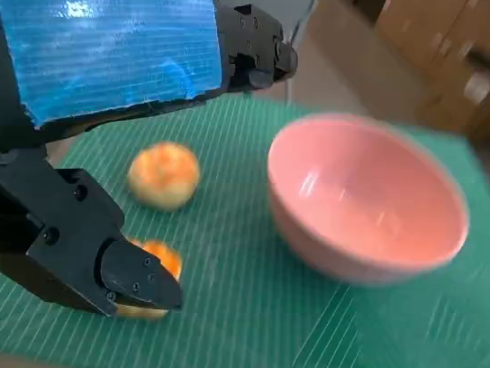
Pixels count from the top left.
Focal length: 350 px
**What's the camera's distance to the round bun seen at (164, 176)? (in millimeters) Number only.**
380

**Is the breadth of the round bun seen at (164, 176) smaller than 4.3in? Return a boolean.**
True

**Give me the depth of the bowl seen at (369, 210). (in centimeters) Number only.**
40.4

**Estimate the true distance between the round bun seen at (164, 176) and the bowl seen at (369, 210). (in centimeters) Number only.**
23.6

